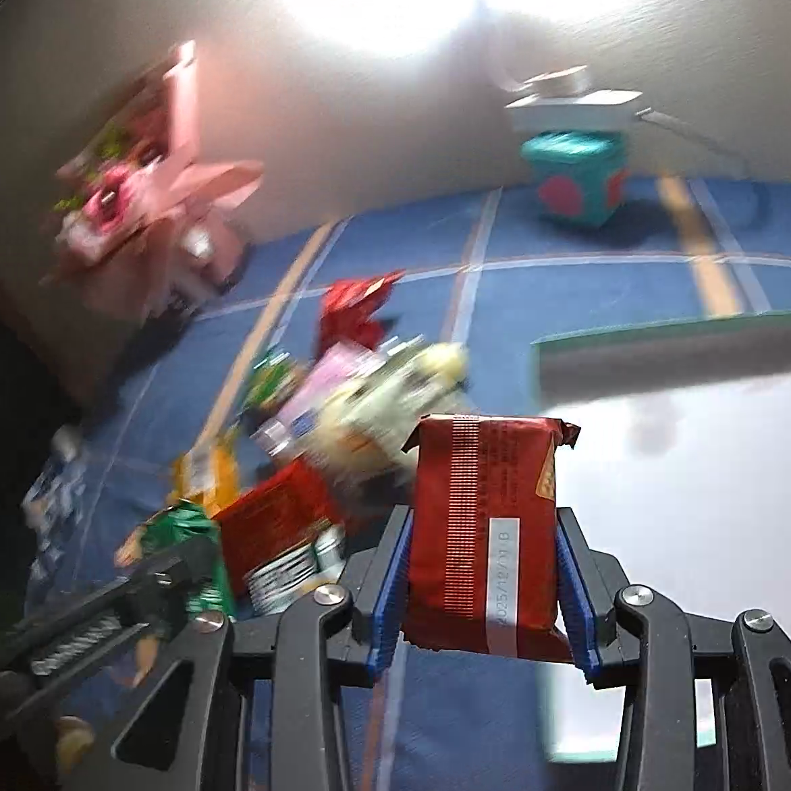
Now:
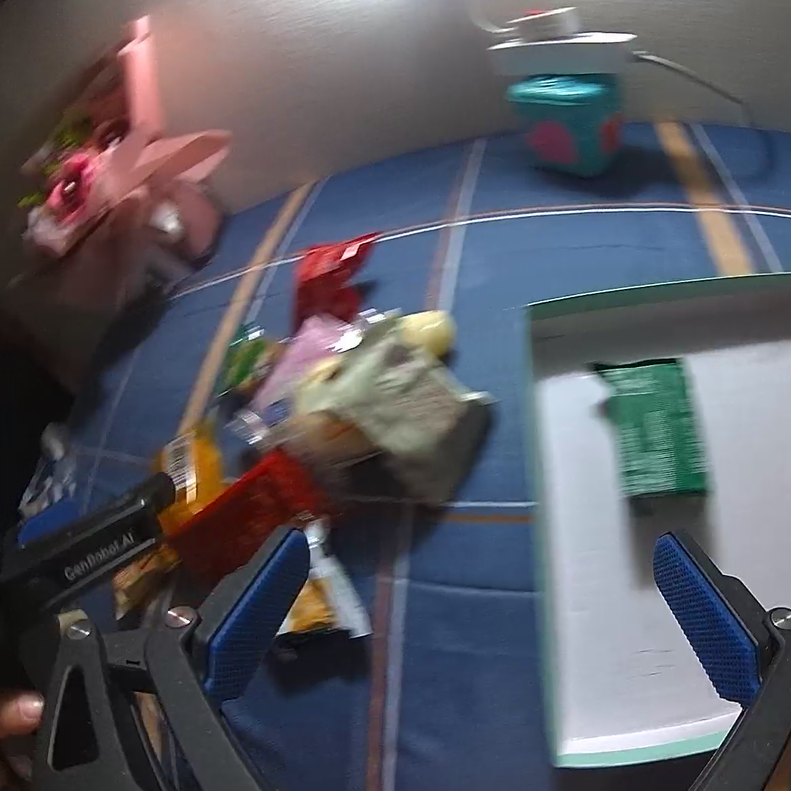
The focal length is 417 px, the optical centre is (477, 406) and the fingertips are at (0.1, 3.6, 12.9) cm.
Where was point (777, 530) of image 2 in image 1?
[763, 546]
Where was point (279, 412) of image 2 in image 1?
[304, 425]
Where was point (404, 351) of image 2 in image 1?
[422, 376]
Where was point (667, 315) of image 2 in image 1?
[663, 352]
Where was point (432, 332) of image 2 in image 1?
[448, 361]
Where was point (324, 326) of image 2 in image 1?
[347, 354]
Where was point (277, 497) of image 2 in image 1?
[296, 503]
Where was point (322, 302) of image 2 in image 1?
[345, 331]
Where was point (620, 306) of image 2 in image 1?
[621, 343]
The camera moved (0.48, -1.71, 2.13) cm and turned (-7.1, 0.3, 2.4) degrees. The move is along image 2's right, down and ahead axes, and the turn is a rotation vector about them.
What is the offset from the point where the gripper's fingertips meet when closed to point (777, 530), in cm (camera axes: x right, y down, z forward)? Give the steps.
Same point in image 1: (763, 546)
Lens distortion: large, but it mostly cancels out here
With the camera's turn undone = (763, 546) rotated by (7.1, -0.3, -2.4) degrees = (755, 479)
Shift in y = 479 − 530 = -51 px
Pixels from centre = 479 − 406 = 73 px
Depth = (focal length × move down − pixels from centre × move ahead) ÷ shift = (417 × (-1.71) − 73 × 2.13) ÷ (-51) = (-713.07 − 155.49) ÷ (-51) = -868.56 ÷ (-51) = 17.0 cm
Right of the camera ≈ 15.7 cm
Down from the camera ≈ 6.5 cm
From the fingertips = (right, down, depth) − fingertips = (15.7, 6.5, 17.0) − (0.1, 3.6, 12.9) = (15.6, 2.9, 4.1) cm
Between the fingers? no
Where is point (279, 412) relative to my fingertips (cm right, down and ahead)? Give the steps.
Same point in image 1: (304, 425)
Lens distortion: large, but it mostly cancels out here
With the camera's turn undone = (304, 425) rotated by (7.1, -0.3, -2.4) degrees = (301, 381)
Shift in y = 381 − 412 = -31 px
Pixels from centre = 381 − 406 = -25 px
Depth = (focal length × move down − pixels from centre × move ahead) ÷ shift = (417 × (-1.71) − (-25) × 2.13) ÷ (-31) = (-713.07 − (-53.25)) ÷ (-31) = -659.82 ÷ (-31) = 21.3 cm
Right of the camera ≈ -11.0 cm
Down from the camera ≈ 0.3 cm
From the fingertips = (right, down, depth) − fingertips = (-11.0, 0.3, 21.3) − (0.1, 3.6, 12.9) = (-11.1, -3.3, 8.4) cm
Between the fingers? no
